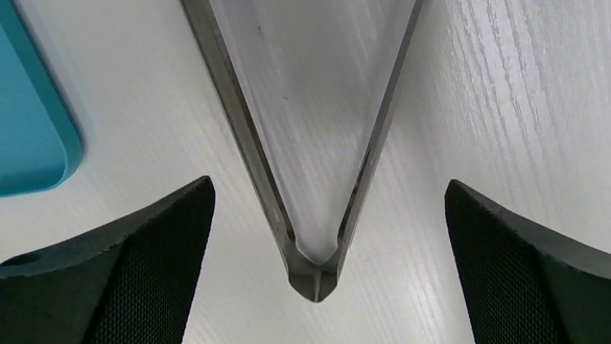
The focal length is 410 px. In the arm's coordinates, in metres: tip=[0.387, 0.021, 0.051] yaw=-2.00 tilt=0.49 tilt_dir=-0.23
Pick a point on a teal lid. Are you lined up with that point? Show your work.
Teal lid: at (40, 144)
Spot straight below the gripper: (337, 149)
Offset right in the picture ≈ -0.142 m
Offset up in the picture ≈ -0.004 m
Picture right, in the arm's axes = (cos(yaw), sin(yaw)) = (cos(-2.00), sin(-2.00)) = (-0.416, -0.909)
Picture up, in the arm's axes = (-sin(yaw), cos(yaw)) = (0.909, -0.416)
Move = offset right × picture right + offset up × picture up = -0.142 × (-0.416, -0.909) + (-0.004) × (0.909, -0.416) = (0.055, 0.131) m
Target = tip + move = (0.387, 0.021) + (0.055, 0.131) = (0.442, 0.152) m
Length of the move = √(0.055² + 0.131²) = 0.142 m
Lined up (within 0.02 m)? 0.142 ≥ 0.02, so no
